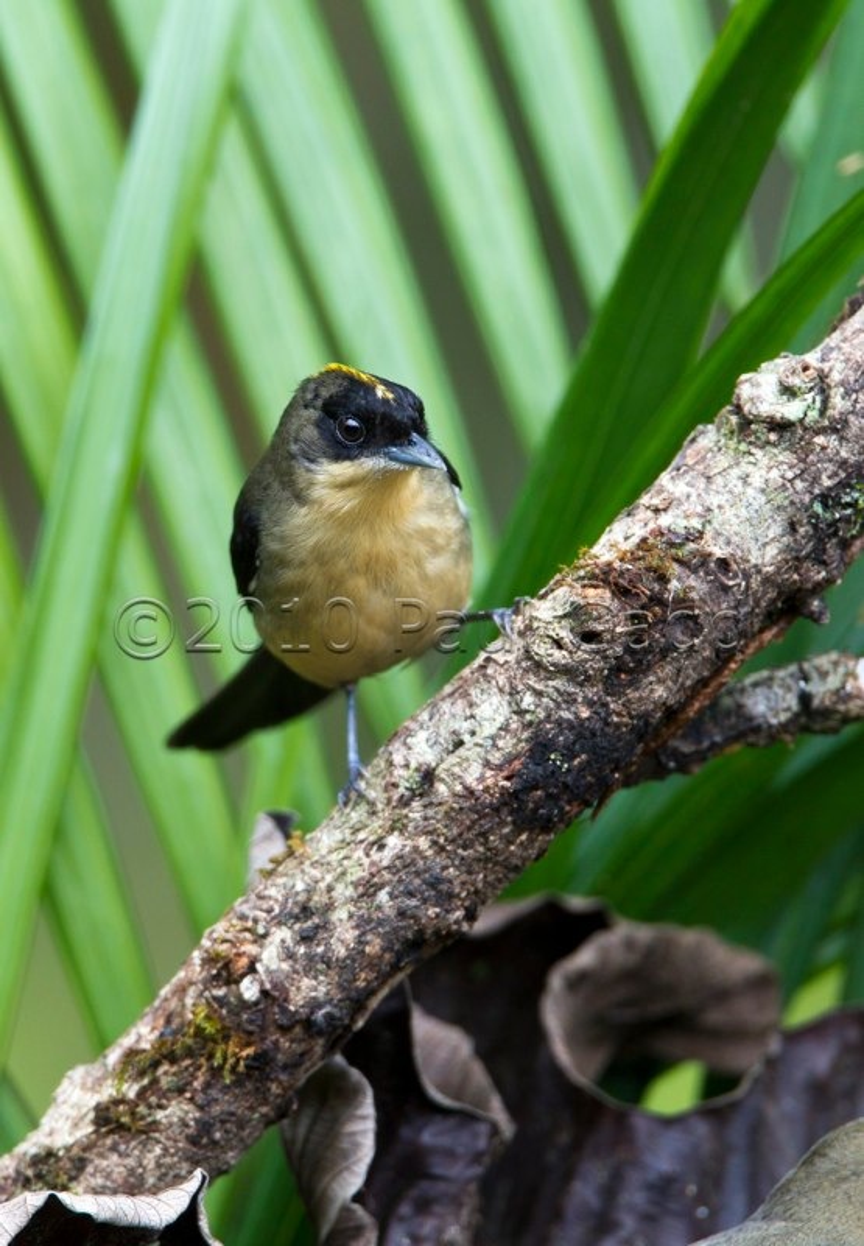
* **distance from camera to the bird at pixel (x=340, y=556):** 0.560 m.
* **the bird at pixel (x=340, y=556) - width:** 0.066 m.
